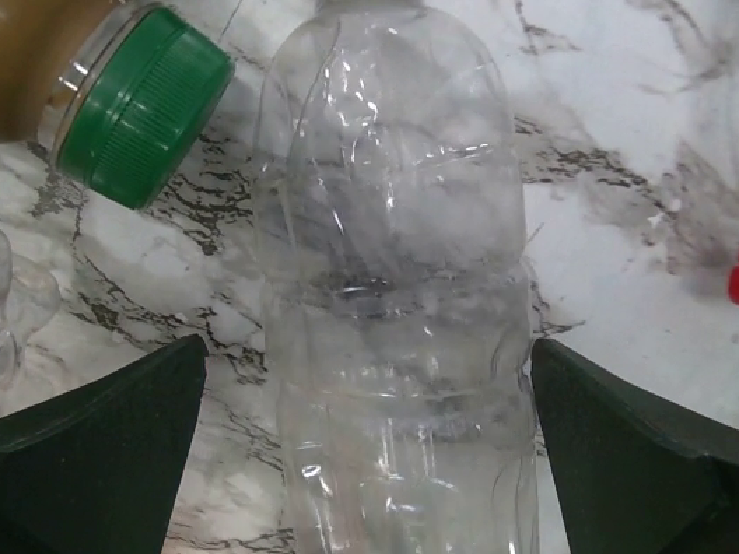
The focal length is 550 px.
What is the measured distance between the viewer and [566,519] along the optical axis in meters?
0.12

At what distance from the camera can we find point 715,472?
0.06 m

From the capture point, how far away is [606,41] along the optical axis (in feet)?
0.55

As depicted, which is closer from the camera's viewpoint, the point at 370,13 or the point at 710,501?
the point at 710,501

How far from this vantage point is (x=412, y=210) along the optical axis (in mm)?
153

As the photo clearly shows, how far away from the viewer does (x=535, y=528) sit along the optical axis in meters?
0.20

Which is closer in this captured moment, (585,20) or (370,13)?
(370,13)

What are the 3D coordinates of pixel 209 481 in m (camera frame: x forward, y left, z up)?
(0.170, 0.049, -0.063)

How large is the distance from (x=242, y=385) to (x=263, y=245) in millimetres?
43

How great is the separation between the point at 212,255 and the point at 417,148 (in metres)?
0.06

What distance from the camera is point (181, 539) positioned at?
17.2cm

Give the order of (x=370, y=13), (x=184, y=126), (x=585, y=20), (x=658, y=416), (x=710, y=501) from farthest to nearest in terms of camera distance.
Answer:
(x=585, y=20) > (x=370, y=13) > (x=184, y=126) > (x=658, y=416) > (x=710, y=501)

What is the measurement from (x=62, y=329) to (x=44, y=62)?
79mm

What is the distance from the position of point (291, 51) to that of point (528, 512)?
17.3 cm

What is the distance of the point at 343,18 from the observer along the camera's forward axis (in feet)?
0.46

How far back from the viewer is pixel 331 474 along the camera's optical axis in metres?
0.17

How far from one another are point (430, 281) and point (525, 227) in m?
0.04

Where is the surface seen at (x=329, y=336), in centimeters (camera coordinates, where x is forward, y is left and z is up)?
(15.9, 1.1, -1.7)

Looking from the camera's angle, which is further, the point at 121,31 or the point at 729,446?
the point at 121,31

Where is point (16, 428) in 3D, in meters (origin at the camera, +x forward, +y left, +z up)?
(0.087, 0.055, -0.024)

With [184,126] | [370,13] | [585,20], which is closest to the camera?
[184,126]

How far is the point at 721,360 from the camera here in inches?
8.22

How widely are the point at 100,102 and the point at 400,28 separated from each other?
3.12 inches
